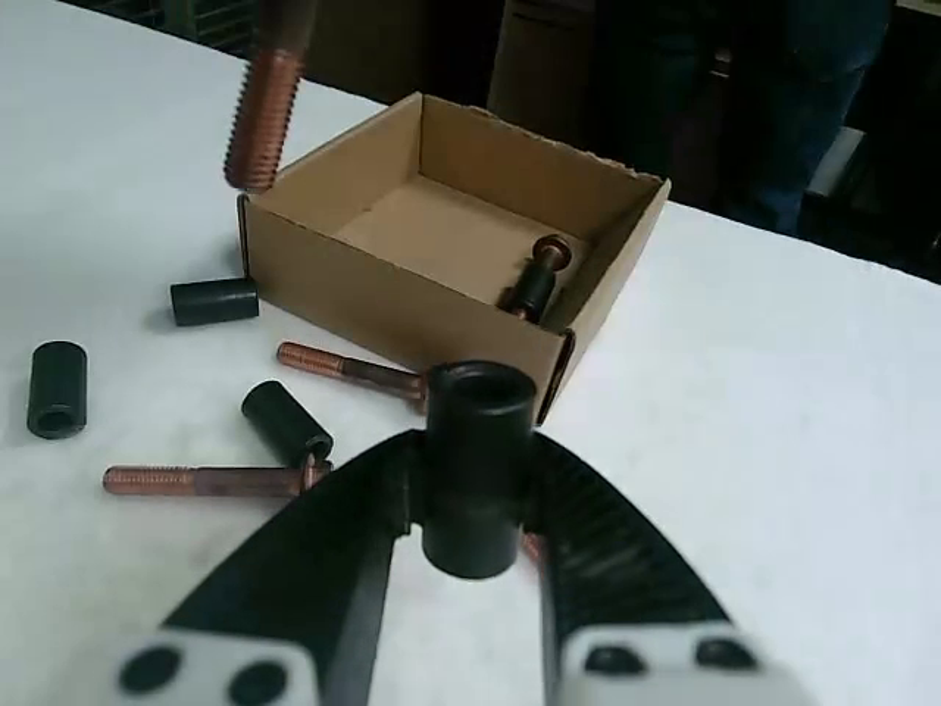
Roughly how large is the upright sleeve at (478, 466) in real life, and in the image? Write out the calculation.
True size ≈ 4.4 cm
Edges: (475, 579), (482, 361)
Apparent size = √((482 − 475)² + (579 − 361)²) = 218 px
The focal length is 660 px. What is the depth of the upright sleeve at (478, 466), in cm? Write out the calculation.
Distance from the camera = focal length × true size / apparent size = 660 × 4.4 / 218 = 13.3 cm
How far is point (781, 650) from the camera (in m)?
0.225
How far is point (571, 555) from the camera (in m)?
0.097
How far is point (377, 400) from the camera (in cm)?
27.7
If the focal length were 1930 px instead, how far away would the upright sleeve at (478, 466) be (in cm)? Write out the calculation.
Distance from the camera = focal length × true size / apparent size = 1930 × 4.4 / 218 = 39.0 cm
